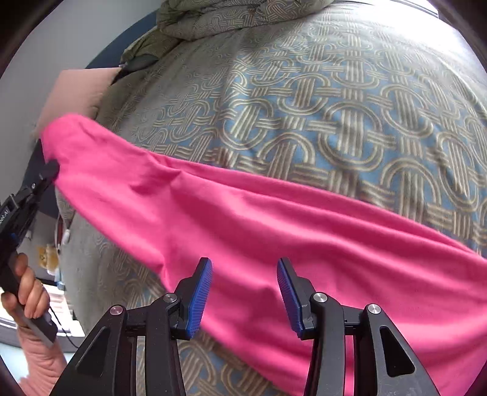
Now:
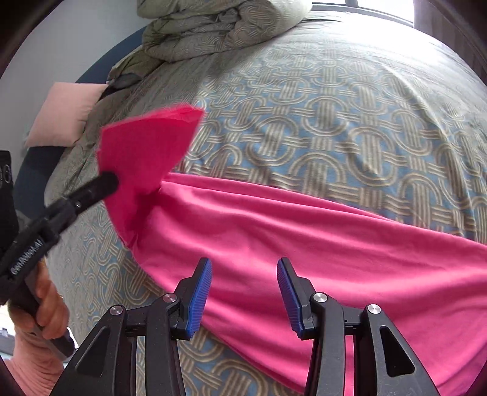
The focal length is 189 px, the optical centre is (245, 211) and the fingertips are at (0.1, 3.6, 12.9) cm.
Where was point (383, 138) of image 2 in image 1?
[464, 150]
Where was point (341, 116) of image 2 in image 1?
[424, 114]
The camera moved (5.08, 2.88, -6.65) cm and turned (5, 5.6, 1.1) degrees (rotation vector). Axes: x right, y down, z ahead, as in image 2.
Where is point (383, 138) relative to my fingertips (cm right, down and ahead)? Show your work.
Match in image 1: (464, 150)
Lens distortion: too large to triangulate
Estimated depth ~ 17.2 cm
Right of the camera ~ 17.0 cm
Down from the camera ~ -8.9 cm
Offset = (right, down, depth) - fingertips = (17.0, -8.9, 17.2) - (0.1, 3.6, 12.9) = (16.9, -12.5, 4.3) cm
Would the fingertips close on that exact spot? no
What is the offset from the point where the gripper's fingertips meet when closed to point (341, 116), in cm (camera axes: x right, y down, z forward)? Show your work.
Match in image 1: (424, 114)
Lens distortion: too large to triangulate
Estimated depth ~ 20.4 cm
Right of the camera ~ 12.9 cm
Down from the camera ~ -12.7 cm
Offset = (right, down, depth) - fingertips = (12.9, -12.7, 20.4) - (0.1, 3.6, 12.9) = (12.8, -16.3, 7.5) cm
Would the fingertips close on that exact spot? no
